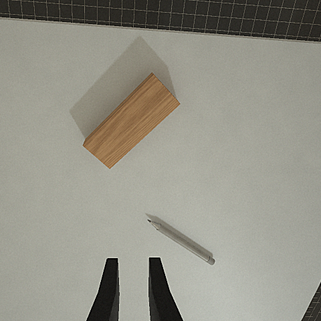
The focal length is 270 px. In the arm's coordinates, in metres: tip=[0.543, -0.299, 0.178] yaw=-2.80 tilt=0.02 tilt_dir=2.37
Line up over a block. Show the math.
Block: pixel (131, 121)
Going straight down, the gripper lands at: (130, 135)
Offset right in the picture: about 0.001 m
Offset up in the picture: about 0.015 m
Picture right, in the arm's axes = (cos(yaw), sin(yaw)) = (cos(-2.80), sin(-2.80)) = (-0.942, -0.335)
Picture up, in the arm's axes = (-sin(yaw), cos(yaw)) = (0.335, -0.942)
Move = offset right * picture right + offset up * picture up = 0.001 * (-0.942, -0.335) + 0.015 * (0.335, -0.942) = (0.004, -0.014) m
Goal = tip + move = (0.543, -0.299) + (0.004, -0.014) = (0.547, -0.313) m
Distance to move = sqrt(0.004^2 + (-0.014)^2) = 0.015 m
Lined up before moving (within 0.02 m)? 0.015 < 0.02, so yes
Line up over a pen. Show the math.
Pen: pixel (182, 243)
Going straight down, the gripper lands at: (130, 135)
Offset right in the picture: about 0.073 m
Offset up in the picture: about -0.168 m
Picture right, in the arm's axes = (cos(yaw), sin(yaw)) = (cos(-2.80), sin(-2.80)) = (-0.942, -0.335)
Picture up, in the arm's axes = (-sin(yaw), cos(yaw)) = (0.335, -0.942)
Move = offset right * picture right + offset up * picture up = 0.073 * (-0.942, -0.335) + (-0.168) * (0.335, -0.942) = (-0.125, 0.134) m
Goal = tip + move = (0.543, -0.299) + (-0.125, 0.134) = (0.418, -0.165) m
Distance to move = sqrt((-0.125)^2 + 0.134^2) = 0.183 m
Lined up before moving (within 0.02 m)? 0.183 >= 0.02, so no
